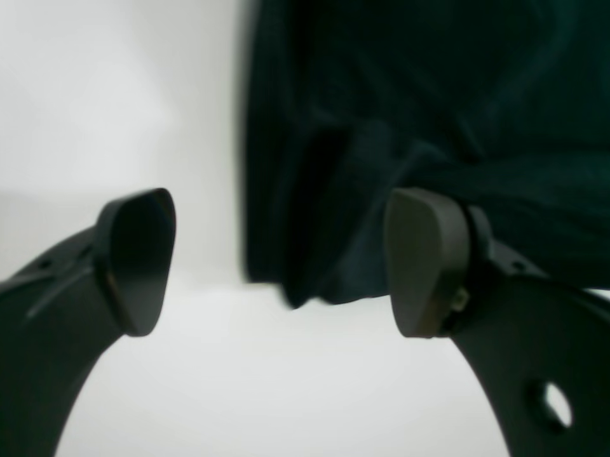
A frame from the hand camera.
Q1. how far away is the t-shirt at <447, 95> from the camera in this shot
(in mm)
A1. 177 mm

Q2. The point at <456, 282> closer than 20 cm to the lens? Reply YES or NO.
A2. YES

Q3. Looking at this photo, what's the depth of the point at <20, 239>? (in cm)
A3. 16.4 cm

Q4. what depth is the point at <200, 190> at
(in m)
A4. 0.171 m

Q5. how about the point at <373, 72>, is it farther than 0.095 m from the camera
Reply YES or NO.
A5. YES

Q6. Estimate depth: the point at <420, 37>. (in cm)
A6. 17.3 cm

